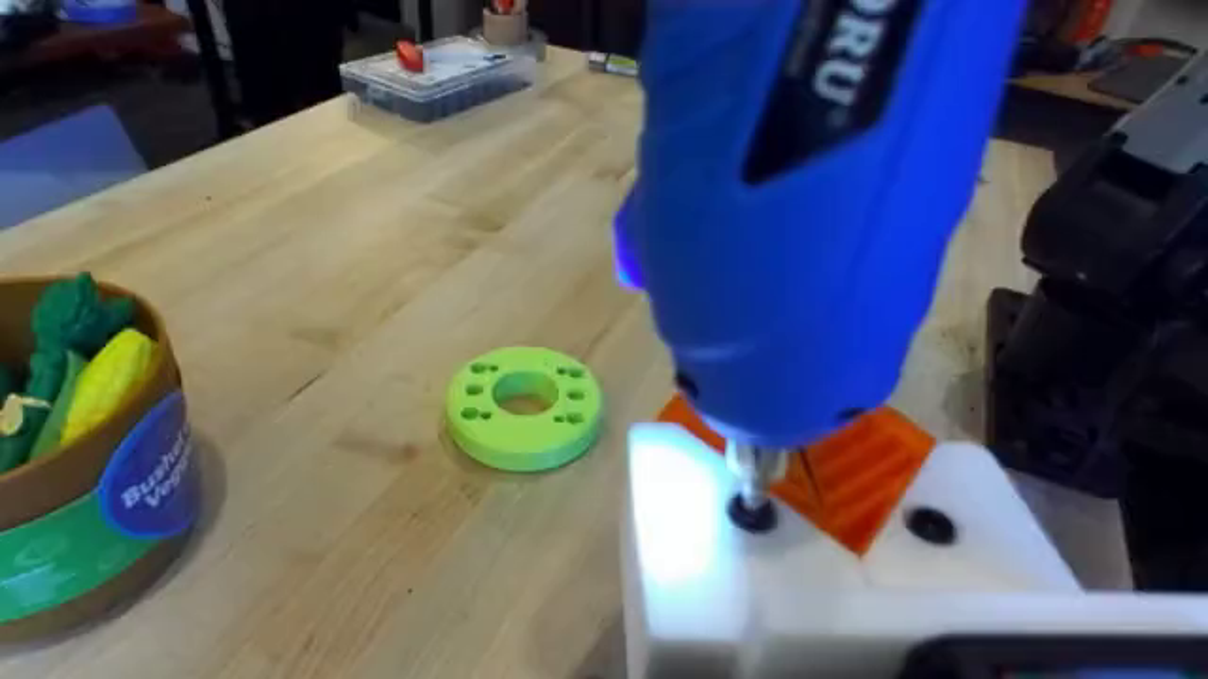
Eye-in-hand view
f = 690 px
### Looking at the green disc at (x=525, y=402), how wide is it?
3.4 inches or so.

